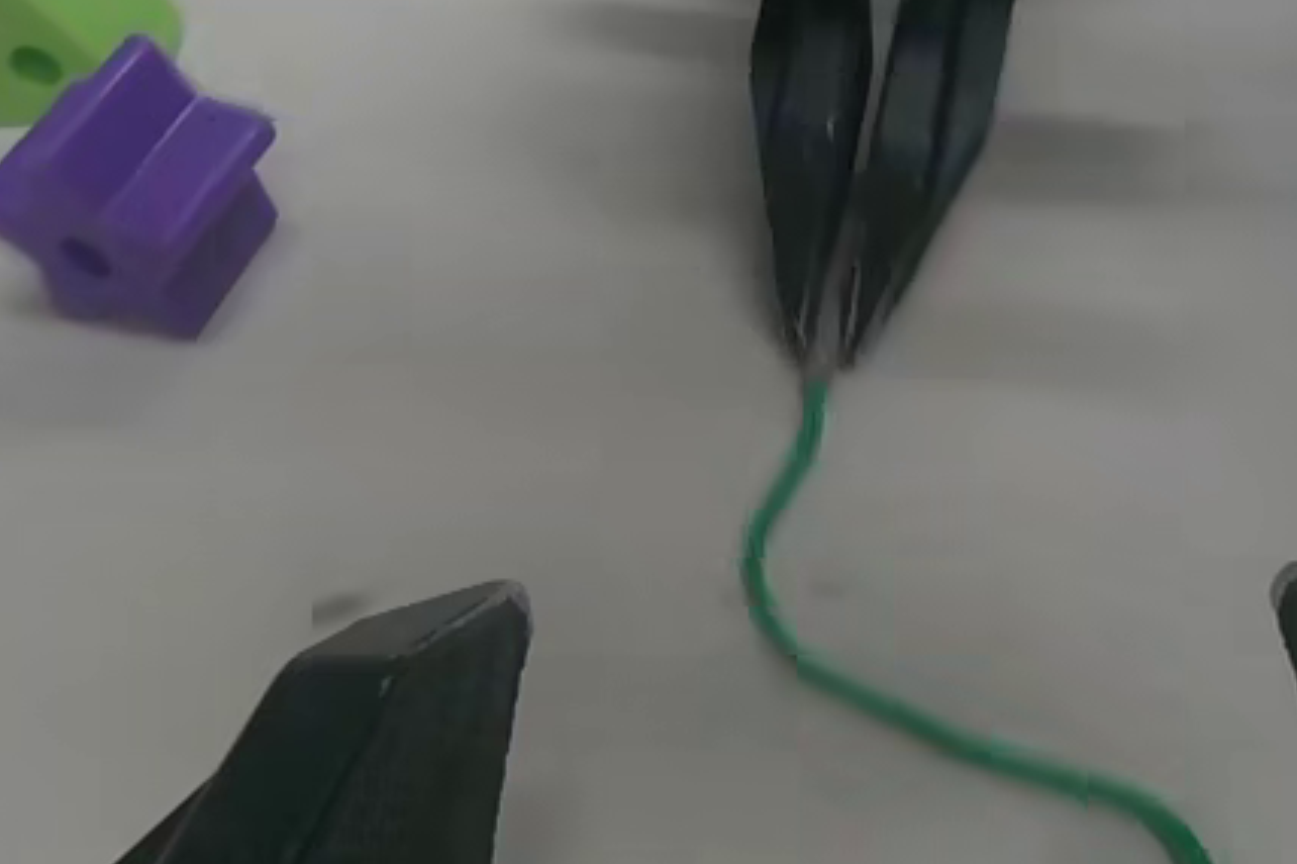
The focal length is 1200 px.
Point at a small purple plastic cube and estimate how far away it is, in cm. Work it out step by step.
Location: (140, 207)
Opposite edges: (55, 307), (202, 96)
Size in the image = √((202 - 55)² + (307 - 96)²) = 257 px
Real size ≈ 3.8 cm
Distance = focal length · real size / size in the image = 1200 · 3.8 / 257 = 17.7 cm
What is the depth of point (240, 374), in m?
0.171
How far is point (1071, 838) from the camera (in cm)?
13.3
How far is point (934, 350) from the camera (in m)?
0.177
